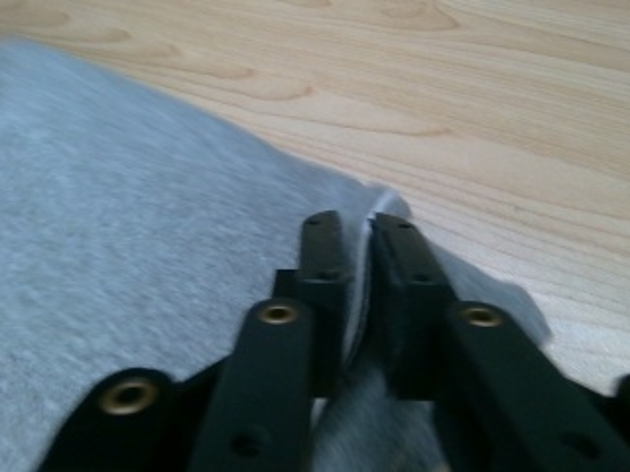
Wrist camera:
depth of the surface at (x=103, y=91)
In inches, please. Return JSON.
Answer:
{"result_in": 8.4}
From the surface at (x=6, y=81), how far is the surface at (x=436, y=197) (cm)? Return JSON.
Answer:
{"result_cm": 22.2}
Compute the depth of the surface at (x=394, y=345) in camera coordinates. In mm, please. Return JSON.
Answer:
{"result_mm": 80}
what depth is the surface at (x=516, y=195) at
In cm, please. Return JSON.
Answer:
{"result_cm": 15.7}
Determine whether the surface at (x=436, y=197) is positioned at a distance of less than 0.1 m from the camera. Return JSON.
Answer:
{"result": false}
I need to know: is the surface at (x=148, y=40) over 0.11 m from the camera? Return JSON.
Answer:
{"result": true}
